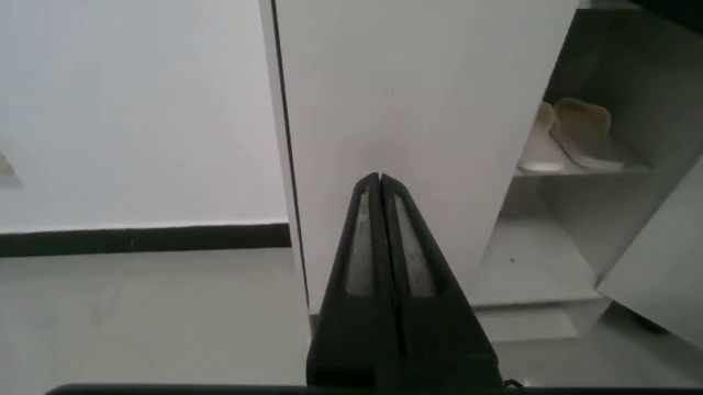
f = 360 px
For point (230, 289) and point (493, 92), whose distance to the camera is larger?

Point (230, 289)

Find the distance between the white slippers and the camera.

Approximately 48.7 centimeters

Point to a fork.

Not in frame

